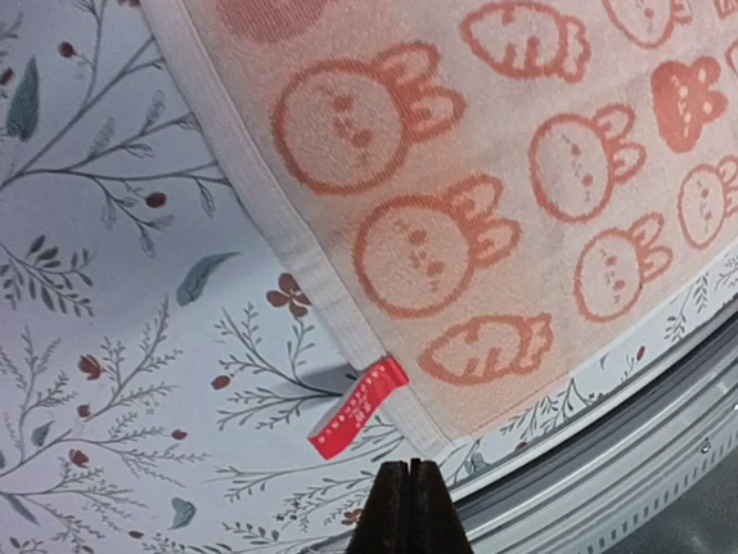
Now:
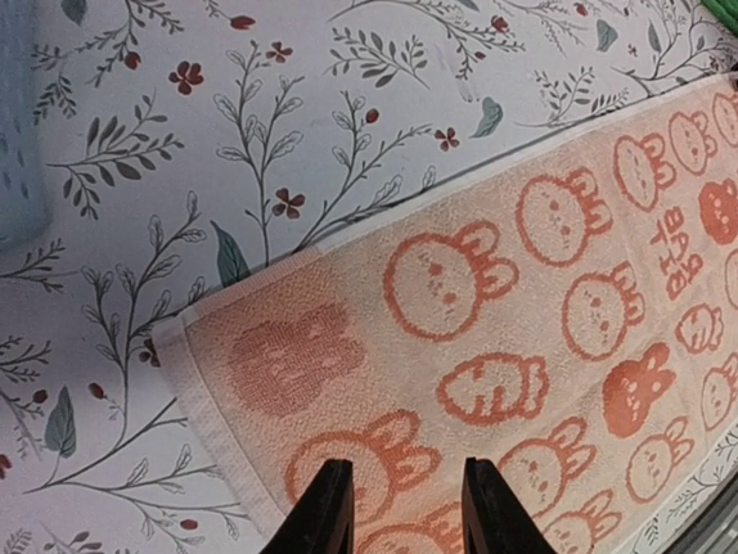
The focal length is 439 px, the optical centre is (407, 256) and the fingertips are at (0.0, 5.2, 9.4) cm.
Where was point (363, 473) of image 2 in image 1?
[369, 111]
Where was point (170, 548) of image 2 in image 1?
[133, 238]
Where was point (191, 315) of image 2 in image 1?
out of view
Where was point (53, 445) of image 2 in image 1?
[14, 129]
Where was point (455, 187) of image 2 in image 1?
out of view
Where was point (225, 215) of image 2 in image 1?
out of view
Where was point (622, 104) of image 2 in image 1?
out of view
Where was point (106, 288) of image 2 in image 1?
out of view
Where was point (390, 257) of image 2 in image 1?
out of view
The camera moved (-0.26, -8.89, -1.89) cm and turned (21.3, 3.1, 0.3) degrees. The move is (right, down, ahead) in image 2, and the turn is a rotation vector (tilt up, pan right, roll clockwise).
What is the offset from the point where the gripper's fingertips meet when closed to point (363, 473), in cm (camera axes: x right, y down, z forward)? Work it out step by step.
In image 1: (369, 111)
Lens distortion: too large to triangulate
Depth ≈ 18.0 cm
Right of the camera ≈ -2.0 cm
Down from the camera ≈ 9.8 cm
Offset = (right, down, depth) - fingertips = (-2.0, 9.8, 18.0) - (0.0, 5.2, 9.4) = (-2.0, 4.6, 8.6) cm
Between the fingers? no
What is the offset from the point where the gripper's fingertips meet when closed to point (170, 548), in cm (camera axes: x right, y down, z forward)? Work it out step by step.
In image 1: (133, 238)
Lens distortion: too large to triangulate
Depth ≈ 14.9 cm
Right of the camera ≈ -10.8 cm
Down from the camera ≈ 13.3 cm
Offset = (right, down, depth) - fingertips = (-10.8, 13.3, 14.9) - (0.0, 5.2, 9.4) = (-10.8, 8.1, 5.5) cm
Between the fingers? no
